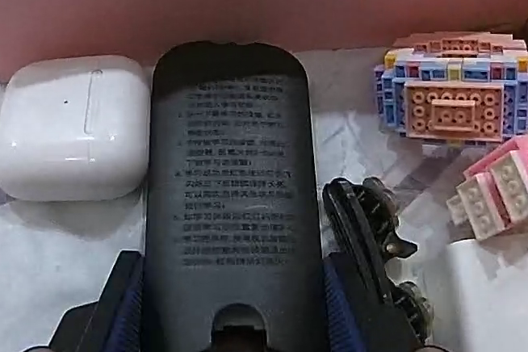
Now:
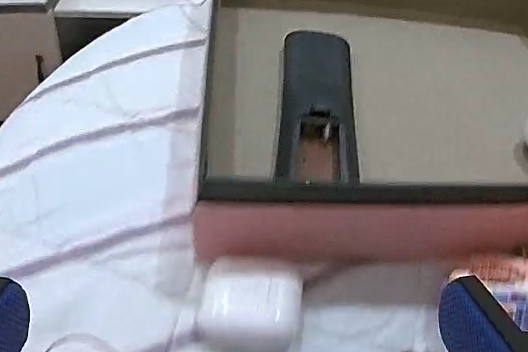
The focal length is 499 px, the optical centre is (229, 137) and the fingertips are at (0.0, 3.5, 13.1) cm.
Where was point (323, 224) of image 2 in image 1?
out of view
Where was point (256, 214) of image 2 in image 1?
out of view
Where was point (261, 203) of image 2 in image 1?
out of view
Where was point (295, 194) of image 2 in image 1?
out of view
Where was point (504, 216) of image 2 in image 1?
out of view
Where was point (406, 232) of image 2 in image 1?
out of view
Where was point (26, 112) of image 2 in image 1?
out of view
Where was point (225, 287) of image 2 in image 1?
[26, 102]
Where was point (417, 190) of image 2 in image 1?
out of view
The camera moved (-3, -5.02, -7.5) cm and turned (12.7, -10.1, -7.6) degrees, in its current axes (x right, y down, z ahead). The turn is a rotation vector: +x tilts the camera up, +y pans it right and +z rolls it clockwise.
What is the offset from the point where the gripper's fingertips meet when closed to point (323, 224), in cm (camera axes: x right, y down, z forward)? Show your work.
In image 1: out of view, so can't triangulate
Depth ≈ 20.9 cm
Right of the camera = (x - centre x) · depth / focal length = (323 - 229) · 20.9 / 499 = 3.9 cm
Down from the camera = (y - centre y) · depth / focal length = (224 - 137) · 20.9 / 499 = 3.6 cm
From the fingertips = (right, down, depth) - fingertips = (3.9, 3.6, 20.9) - (0.0, 3.5, 13.1) = (3.9, 0.1, 7.8) cm
Between the fingers? no
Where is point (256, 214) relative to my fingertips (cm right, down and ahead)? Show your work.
In image 1: out of view, so can't triangulate
Depth ≈ 20.5 cm
Right of the camera = (x - centre x) · depth / focal length = (256 - 229) · 20.5 / 499 = 1.1 cm
Down from the camera = (y - centre y) · depth / focal length = (214 - 137) · 20.5 / 499 = 3.2 cm
From the fingertips = (right, down, depth) - fingertips = (1.1, 3.2, 20.5) - (0.0, 3.5, 13.1) = (1.1, -0.3, 7.4) cm
Between the fingers? no
